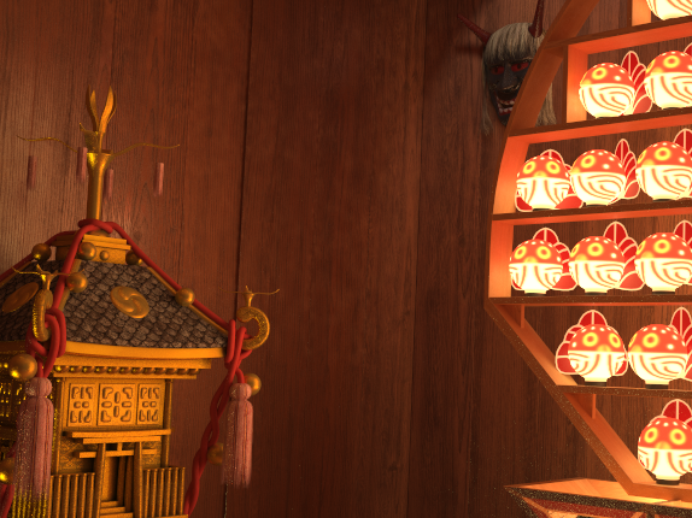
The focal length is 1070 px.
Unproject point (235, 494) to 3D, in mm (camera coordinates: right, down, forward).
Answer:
(-319, 688, 3152)

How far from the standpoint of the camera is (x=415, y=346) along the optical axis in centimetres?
375

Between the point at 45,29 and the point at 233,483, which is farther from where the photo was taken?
the point at 45,29

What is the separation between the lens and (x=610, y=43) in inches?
104

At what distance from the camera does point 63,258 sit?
8.09 ft

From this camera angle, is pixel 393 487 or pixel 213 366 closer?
pixel 213 366

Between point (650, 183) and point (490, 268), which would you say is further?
point (490, 268)

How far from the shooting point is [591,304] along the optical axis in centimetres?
260

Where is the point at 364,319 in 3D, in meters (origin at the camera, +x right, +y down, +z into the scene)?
(0.06, 0.20, 3.58)

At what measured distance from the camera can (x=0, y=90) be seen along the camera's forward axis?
2676 millimetres

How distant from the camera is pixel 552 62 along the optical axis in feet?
9.13

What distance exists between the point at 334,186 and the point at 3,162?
115 cm

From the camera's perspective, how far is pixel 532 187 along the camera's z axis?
270 cm

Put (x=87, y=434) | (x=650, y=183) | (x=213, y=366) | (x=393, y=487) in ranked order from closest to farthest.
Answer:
(x=87, y=434), (x=650, y=183), (x=213, y=366), (x=393, y=487)

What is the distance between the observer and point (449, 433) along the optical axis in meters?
3.61

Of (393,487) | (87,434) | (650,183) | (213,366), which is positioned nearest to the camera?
(87,434)

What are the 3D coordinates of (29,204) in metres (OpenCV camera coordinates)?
(-0.78, -0.14, 2.73)

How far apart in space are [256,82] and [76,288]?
3.94ft

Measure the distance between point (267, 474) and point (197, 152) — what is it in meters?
0.98

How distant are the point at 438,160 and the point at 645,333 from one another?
4.81 ft

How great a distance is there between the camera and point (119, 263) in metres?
2.48

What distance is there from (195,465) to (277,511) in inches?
32.9

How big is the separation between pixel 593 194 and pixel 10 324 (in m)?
1.37
